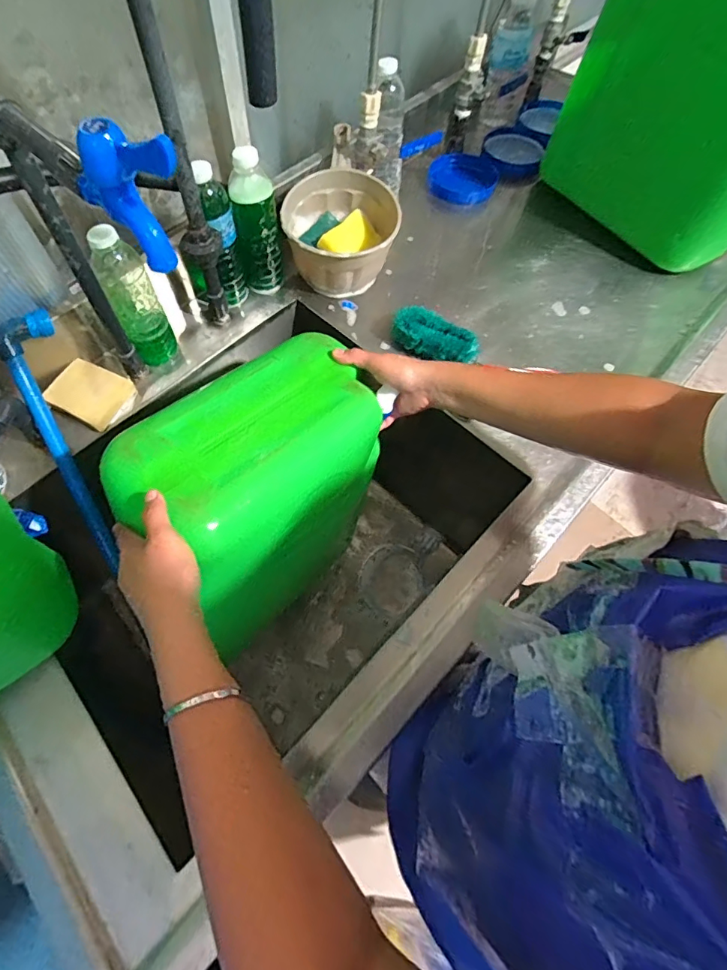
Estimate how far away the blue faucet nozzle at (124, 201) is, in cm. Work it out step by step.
Edge pixels: (159, 134), (159, 272)
True size: about 8.4 cm
Apparent size = 272 - 134 = 138 px
Focal length: about 480 px
Depth = focal length * true size / apparent size = 480 * 8.4 / 138 = 29.2 cm
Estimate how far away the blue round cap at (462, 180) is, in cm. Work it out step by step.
Edge pixels: (426, 180), (499, 180)
True size: about 13.2 cm
Apparent size = 499 - 426 = 73 px
Depth = focal length * true size / apparent size = 480 * 13.2 / 73 = 86.8 cm
